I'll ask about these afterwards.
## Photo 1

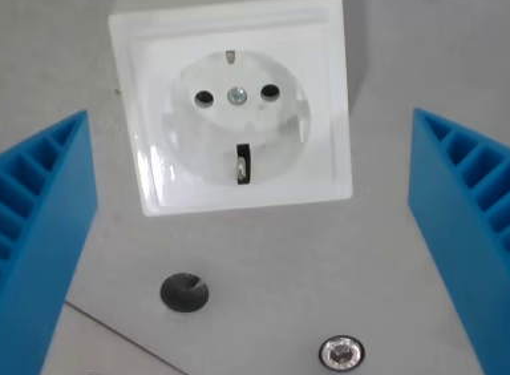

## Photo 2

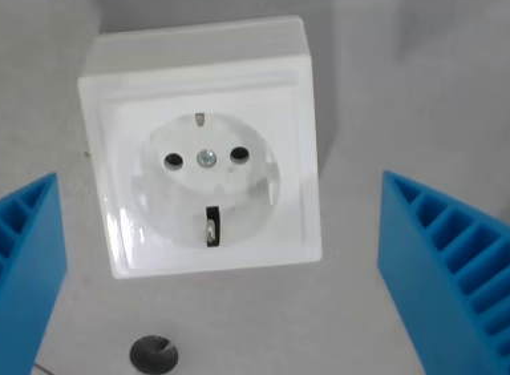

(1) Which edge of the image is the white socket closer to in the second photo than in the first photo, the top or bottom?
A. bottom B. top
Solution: A
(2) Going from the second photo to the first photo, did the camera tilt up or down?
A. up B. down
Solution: B
